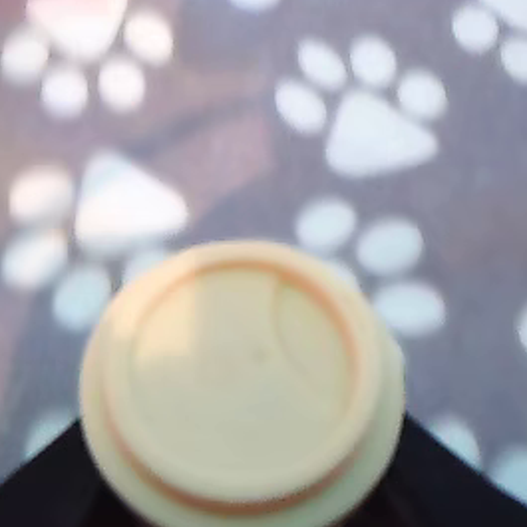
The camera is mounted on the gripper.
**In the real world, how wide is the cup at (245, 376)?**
0.034 m.

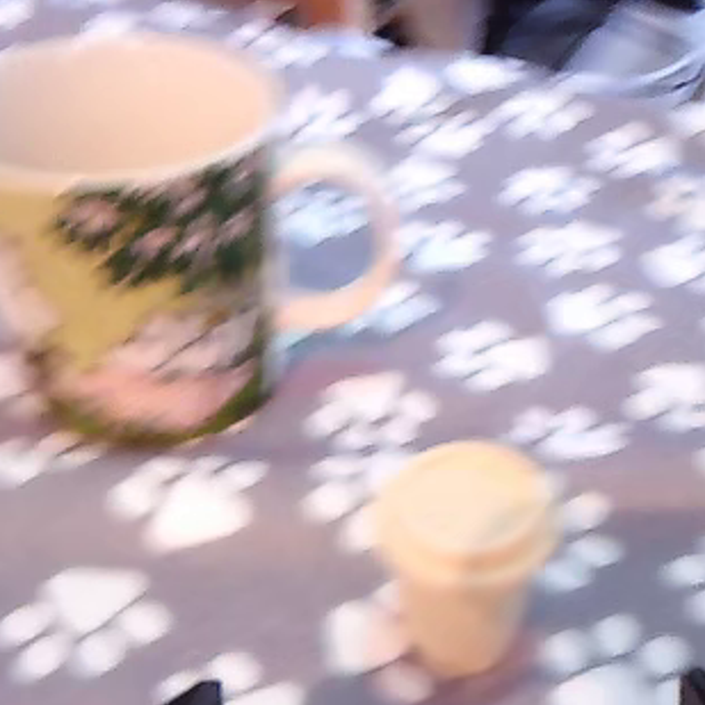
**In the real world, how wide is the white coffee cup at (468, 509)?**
0.033 m.

